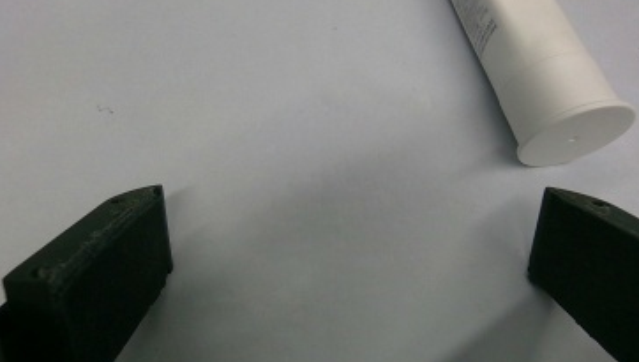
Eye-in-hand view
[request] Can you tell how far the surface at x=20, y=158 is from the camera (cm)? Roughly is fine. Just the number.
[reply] 11
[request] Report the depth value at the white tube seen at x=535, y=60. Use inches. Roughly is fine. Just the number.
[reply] 4
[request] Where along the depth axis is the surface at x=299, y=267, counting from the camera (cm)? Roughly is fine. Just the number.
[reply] 10
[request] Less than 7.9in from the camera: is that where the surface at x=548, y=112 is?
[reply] yes
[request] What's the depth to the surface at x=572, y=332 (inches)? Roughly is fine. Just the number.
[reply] 4
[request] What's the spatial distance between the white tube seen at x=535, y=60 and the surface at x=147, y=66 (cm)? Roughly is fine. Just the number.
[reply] 12
